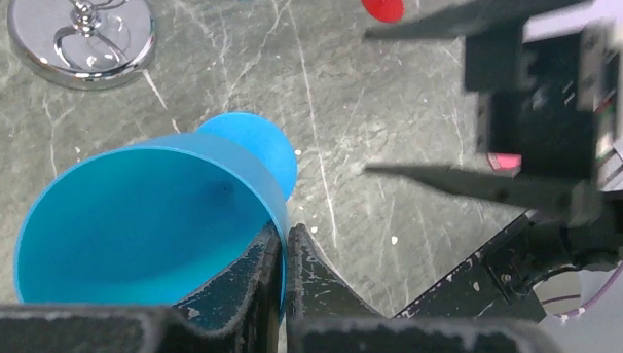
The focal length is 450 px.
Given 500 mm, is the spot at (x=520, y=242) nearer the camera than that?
no
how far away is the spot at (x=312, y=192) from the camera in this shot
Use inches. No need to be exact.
21 in
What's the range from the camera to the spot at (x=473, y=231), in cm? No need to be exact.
60 cm
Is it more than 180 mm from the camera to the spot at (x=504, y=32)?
yes
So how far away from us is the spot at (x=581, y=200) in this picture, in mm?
229 mm
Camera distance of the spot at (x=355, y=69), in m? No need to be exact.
0.61 m
